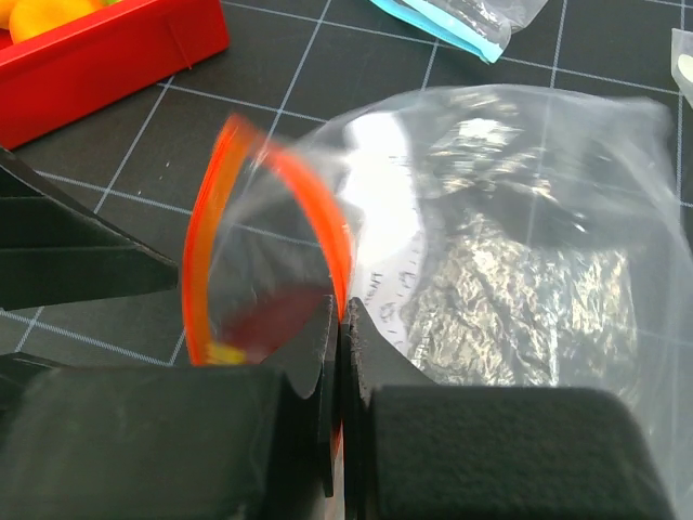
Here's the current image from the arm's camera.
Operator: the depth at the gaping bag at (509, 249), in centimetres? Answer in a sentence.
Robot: In camera coordinates, the gaping bag at (509, 249) has a depth of 29 cm.
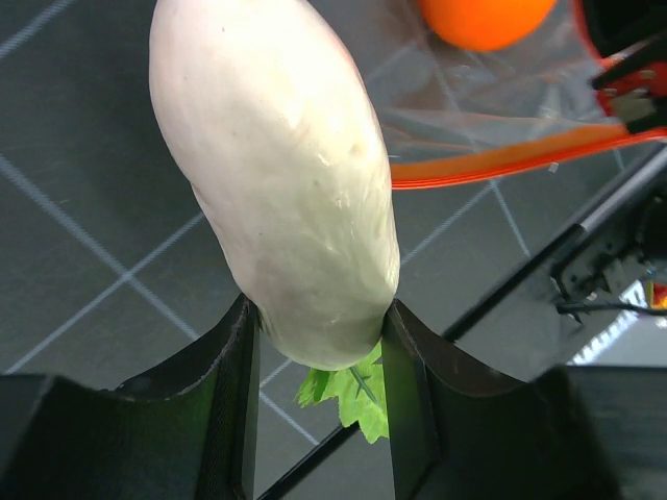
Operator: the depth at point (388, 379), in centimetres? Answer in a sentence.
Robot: In camera coordinates, point (388, 379) has a depth of 12 cm.
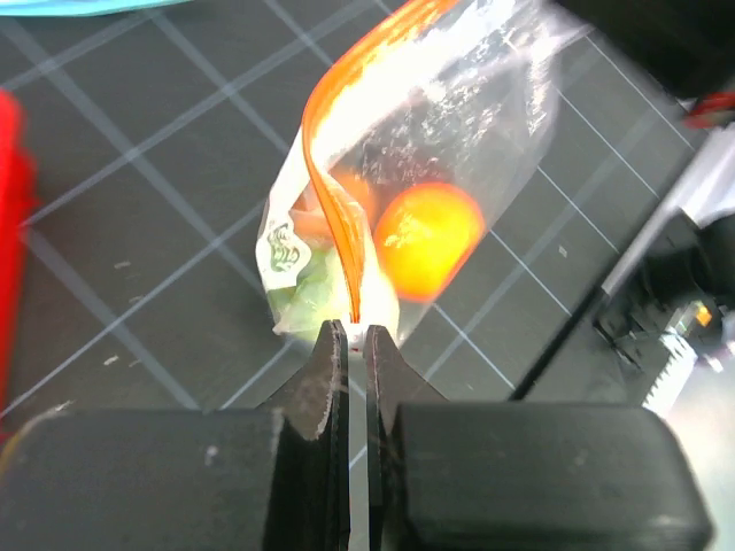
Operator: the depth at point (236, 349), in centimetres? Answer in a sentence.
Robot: In camera coordinates, point (236, 349) has a depth of 37 cm.
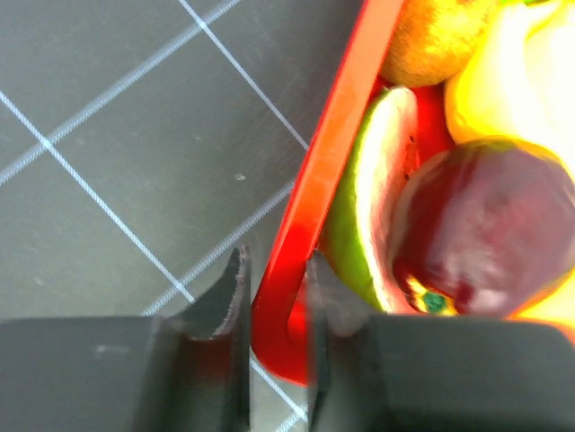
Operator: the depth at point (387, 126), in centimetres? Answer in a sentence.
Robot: In camera coordinates, point (387, 126) has a depth of 16 cm.
